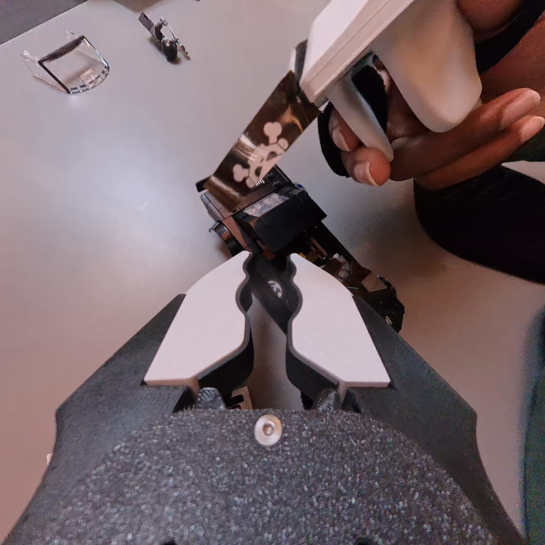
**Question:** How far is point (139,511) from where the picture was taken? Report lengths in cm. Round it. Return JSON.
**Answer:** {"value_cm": 4}

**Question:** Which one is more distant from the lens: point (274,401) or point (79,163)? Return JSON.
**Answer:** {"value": "point (79,163)"}

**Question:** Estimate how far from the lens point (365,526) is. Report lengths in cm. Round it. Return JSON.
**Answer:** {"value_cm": 4}

